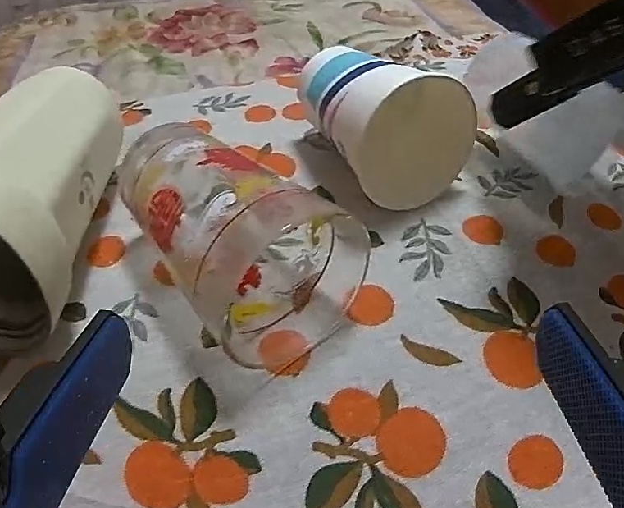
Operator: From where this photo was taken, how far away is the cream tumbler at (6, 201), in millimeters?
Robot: 154mm
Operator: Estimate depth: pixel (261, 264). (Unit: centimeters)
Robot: 22.8cm
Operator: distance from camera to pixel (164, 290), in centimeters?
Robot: 22.1cm
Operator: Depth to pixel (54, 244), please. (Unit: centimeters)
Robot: 17.4cm
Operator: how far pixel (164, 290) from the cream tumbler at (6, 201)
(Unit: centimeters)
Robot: 8.5cm
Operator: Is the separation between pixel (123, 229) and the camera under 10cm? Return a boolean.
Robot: False
